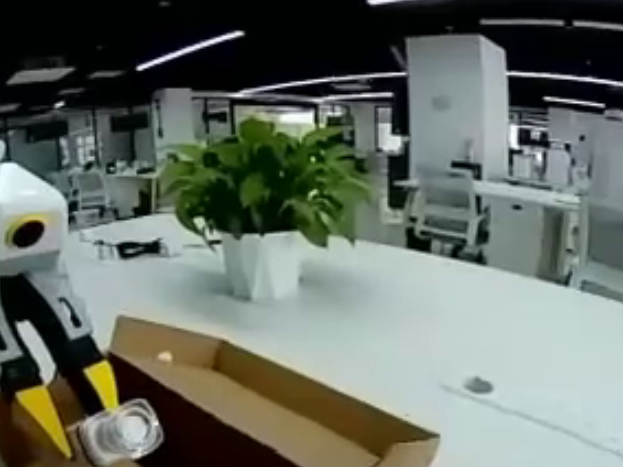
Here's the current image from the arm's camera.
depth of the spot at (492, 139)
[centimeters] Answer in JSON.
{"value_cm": 541.9}
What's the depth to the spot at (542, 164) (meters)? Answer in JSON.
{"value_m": 5.189}
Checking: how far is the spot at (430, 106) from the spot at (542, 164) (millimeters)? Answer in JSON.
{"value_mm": 1541}
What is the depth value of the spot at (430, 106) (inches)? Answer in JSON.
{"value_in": 222.7}
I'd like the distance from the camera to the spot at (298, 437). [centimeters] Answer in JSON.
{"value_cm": 37.5}
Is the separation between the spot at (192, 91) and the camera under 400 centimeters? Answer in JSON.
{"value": false}
